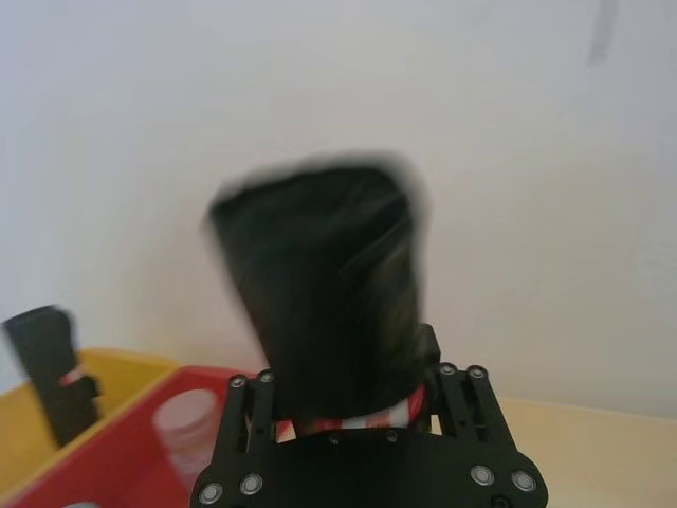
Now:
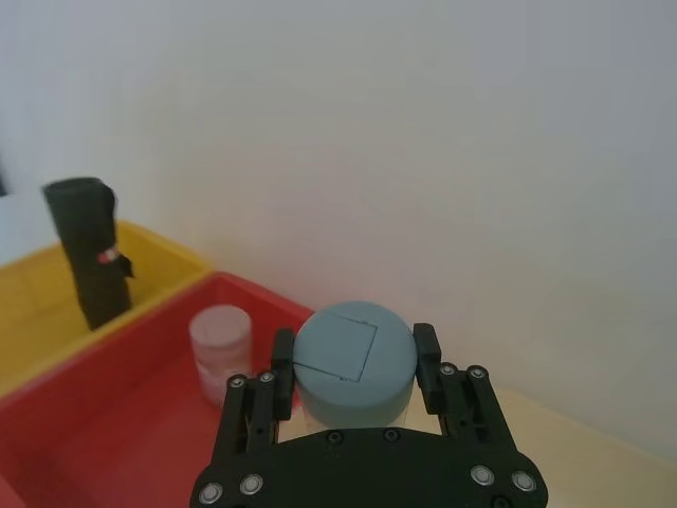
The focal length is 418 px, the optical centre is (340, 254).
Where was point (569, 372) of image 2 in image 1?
[521, 361]
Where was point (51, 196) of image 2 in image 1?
[10, 329]
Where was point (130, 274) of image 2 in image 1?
[97, 393]
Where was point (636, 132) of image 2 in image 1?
[475, 137]
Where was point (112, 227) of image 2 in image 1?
[71, 347]
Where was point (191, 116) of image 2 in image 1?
[135, 235]
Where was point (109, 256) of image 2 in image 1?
[72, 378]
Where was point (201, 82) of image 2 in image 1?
[137, 203]
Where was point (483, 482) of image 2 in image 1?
on the gripper
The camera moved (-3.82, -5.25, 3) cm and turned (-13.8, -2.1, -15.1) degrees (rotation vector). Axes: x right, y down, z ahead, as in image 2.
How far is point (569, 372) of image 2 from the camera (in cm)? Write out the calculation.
Same point in image 1: (521, 361)
Lens distortion: small
Corrected for the turn = (521, 361) rotated by (13.8, 2.1, 15.1) degrees = (510, 304)
Disparity in y = 304 - 372 = -68 px
Pixels from centre = 304 - 254 = 50 px
Depth = (focal length * move down - pixels from centre * move ahead) / disparity = (418 * (-5.25) - 50 * 3) / (-68) = (-2194.5 - 150) / (-68) = -2344.5 / (-68) = 34.5 cm
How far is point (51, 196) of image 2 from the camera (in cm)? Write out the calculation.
Same point in image 1: (10, 329)
Lens distortion: small
Corrected for the turn = (10, 329) rotated by (13.8, 2.1, 15.1) degrees = (36, 143)
Disparity in y = 143 - 196 = -53 px
Pixels from centre = 143 - 254 = -111 px
Depth = (focal length * move down - pixels from centre * move ahead) / disparity = (418 * (-5.25) - (-111) * 3) / (-53) = (-2194.5 - (-333)) / (-53) = -1861.5 / (-53) = 35.1 cm
